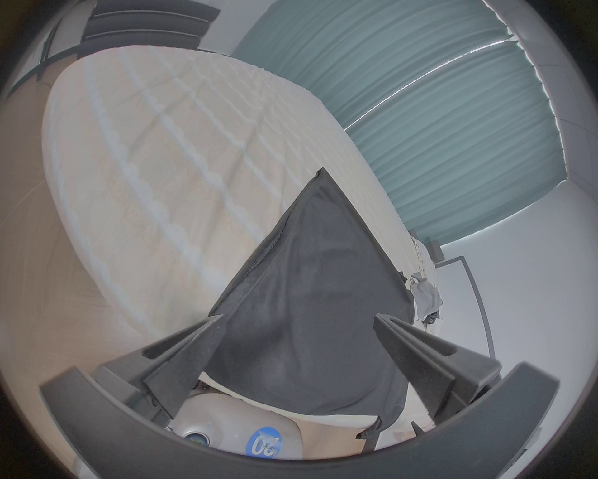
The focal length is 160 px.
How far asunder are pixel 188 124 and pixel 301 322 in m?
0.30

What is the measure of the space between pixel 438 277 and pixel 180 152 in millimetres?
2028

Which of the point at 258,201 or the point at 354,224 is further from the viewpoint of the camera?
the point at 354,224

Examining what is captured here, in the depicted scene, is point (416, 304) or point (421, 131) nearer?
point (416, 304)

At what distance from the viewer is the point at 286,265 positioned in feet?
0.66

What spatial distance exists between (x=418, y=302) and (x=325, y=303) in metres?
0.67

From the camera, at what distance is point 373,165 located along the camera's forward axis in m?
1.45

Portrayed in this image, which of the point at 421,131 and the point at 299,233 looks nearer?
the point at 299,233

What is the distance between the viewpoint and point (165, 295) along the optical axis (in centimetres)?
10.6

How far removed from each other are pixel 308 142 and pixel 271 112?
0.13 meters

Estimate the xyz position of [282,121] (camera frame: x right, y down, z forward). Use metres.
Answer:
(-0.040, -0.315, 0.372)

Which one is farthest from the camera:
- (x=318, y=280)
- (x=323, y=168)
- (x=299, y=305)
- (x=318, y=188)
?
(x=323, y=168)

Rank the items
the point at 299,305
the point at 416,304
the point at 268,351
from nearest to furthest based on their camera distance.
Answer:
the point at 268,351 < the point at 299,305 < the point at 416,304

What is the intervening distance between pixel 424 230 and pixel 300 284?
2110 mm

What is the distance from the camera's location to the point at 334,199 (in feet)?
1.23

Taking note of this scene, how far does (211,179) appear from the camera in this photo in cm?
16.9

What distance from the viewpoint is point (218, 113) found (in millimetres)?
214

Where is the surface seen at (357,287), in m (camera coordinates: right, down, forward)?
(0.118, 0.095, 0.304)

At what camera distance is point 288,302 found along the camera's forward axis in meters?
0.18

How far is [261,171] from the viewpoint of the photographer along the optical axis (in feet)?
0.78

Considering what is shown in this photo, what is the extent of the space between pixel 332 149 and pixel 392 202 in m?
1.37

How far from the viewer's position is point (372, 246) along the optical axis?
44.4 cm

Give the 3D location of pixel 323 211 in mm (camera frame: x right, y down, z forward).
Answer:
(51, -56, 316)
